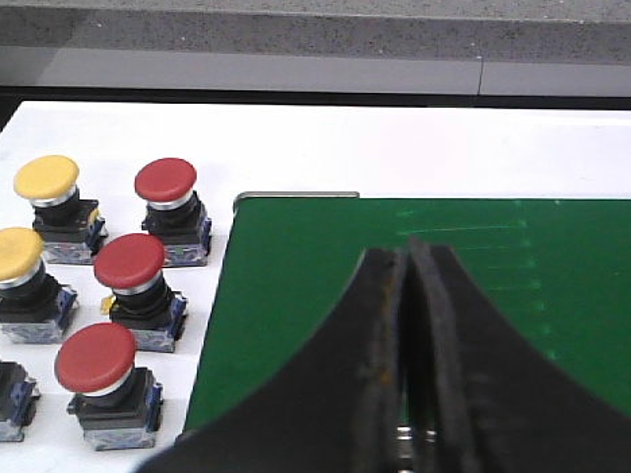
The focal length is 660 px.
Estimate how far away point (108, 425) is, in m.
0.36
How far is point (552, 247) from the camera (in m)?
0.40
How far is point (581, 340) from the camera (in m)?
0.35
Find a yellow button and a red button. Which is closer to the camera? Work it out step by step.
Yellow button: pixel (46, 178), depth: about 42.5 cm
Red button: pixel (97, 356), depth: about 33.5 cm
Compare the depths: 33.5 < 42.5
Answer: red button
